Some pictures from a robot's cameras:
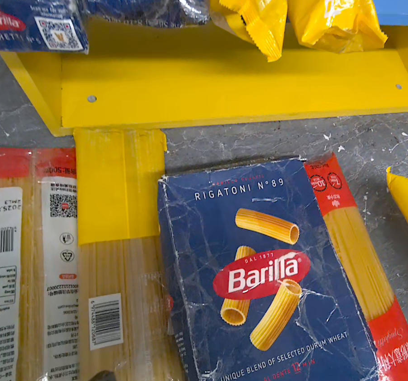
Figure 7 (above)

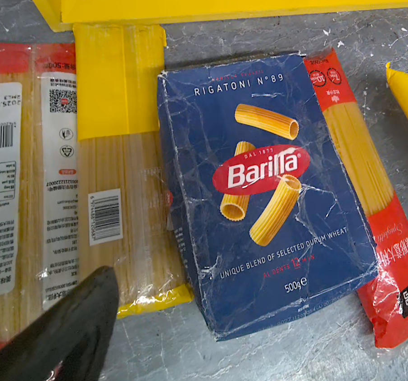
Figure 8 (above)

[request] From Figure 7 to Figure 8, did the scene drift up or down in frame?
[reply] up
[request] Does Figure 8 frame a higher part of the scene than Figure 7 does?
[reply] no
